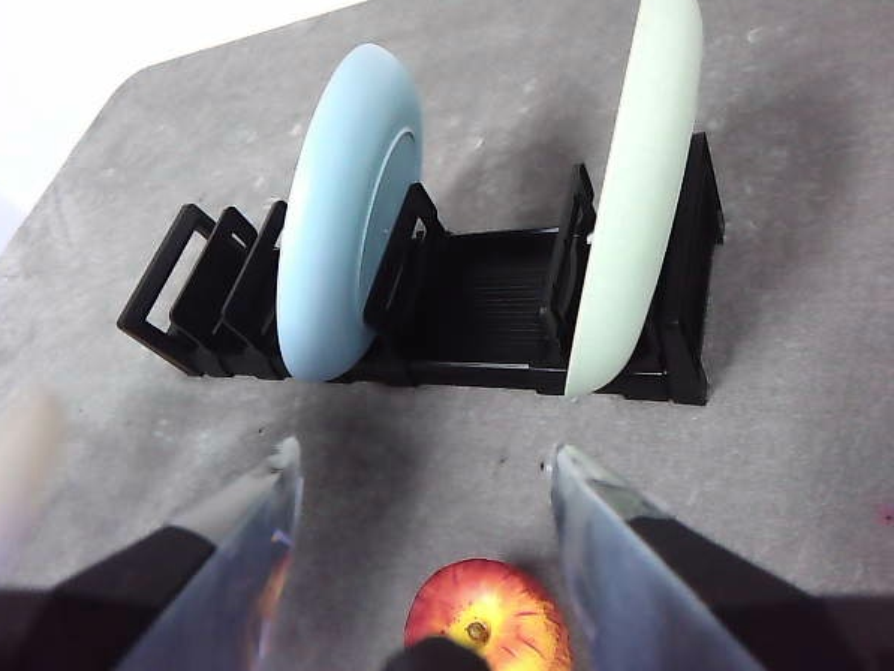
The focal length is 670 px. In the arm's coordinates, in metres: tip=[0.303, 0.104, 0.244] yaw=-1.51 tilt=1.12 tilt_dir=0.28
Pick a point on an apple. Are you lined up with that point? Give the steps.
Apple: pixel (488, 625)
Going straight down, the gripper lands: below the picture
Gap right in the picture ≈ -0.047 m
Gap up in the picture ≈ 0.024 m
Picture right, in the arm's axes = (cos(yaw), sin(yaw)) = (cos(-1.51), sin(-1.51)) = (0.061, -0.998)
Picture up, in the arm's axes = (-sin(yaw), cos(yaw)) = (0.998, 0.061)
Move = gap right · picture right + gap up · picture up = -0.047 · (0.061, -0.998) + 0.024 · (0.998, 0.061) = (0.021, 0.048) m
New position = tip + move = (0.303, 0.104) + (0.021, 0.048) = (0.324, 0.152) m
Distance to move = √(0.021² + 0.048²) = 0.052 m
Lined up (within 0.02 m)? 0.052 ≥ 0.02, so no
